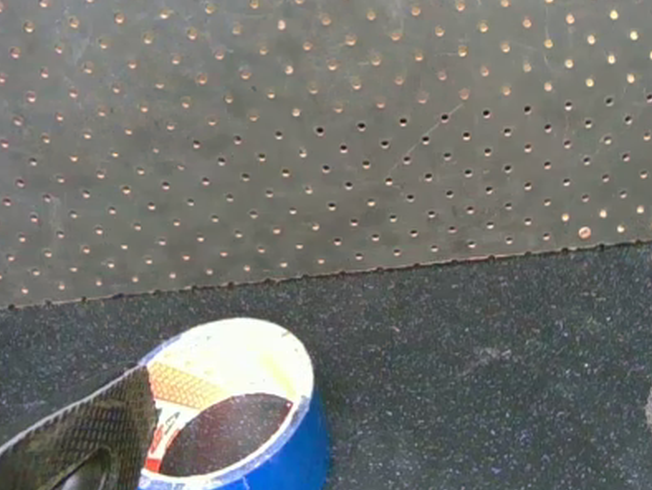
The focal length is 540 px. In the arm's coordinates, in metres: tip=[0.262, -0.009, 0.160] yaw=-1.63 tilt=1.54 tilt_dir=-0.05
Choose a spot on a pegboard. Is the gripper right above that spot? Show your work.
Pegboard: at (201, 106)
Spot straight below the gripper: below the image
Offset right in the image ≈ -0.129 m
Offset up in the image ≈ 0.237 m
Image right, in the arm's axes = (cos(yaw), sin(yaw)) = (cos(-1.63), sin(-1.63)) = (-0.059, -0.998)
Image up, in the arm's axes = (-sin(yaw), cos(yaw)) = (0.998, -0.059)
Move = offset right · image right + offset up · image up = -0.129 · (-0.059, -0.998) + 0.237 · (0.998, -0.059) = (0.244, 0.115) m
Target = tip + move = (0.262, -0.009) + (0.244, 0.115) = (0.506, 0.106) m
Length of the move = √(0.244² + 0.115²) = 0.270 m
Lined up (within 0.02 m)? 0.270 ≥ 0.02, so no
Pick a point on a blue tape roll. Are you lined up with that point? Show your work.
Blue tape roll: at (282, 470)
Spot straight below the gripper: below the image
Offset right in the image ≈ -0.060 m
Offset up in the image ≈ 0.060 m
Image right, in the arm's axes = (cos(yaw), sin(yaw)) = (cos(-1.63), sin(-1.63)) = (-0.059, -0.998)
Image up, in the arm's axes = (-sin(yaw), cos(yaw)) = (0.998, -0.059)
Move = offset right · image right + offset up · image up = -0.060 · (-0.059, -0.998) + 0.060 · (0.998, -0.059) = (0.063, 0.056) m
Target = tip + move = (0.262, -0.009) + (0.063, 0.056) = (0.325, 0.047) m
Length of the move = √(0.063² + 0.056²) = 0.084 m
Lined up (within 0.02 m)? 0.084 ≥ 0.02, so no
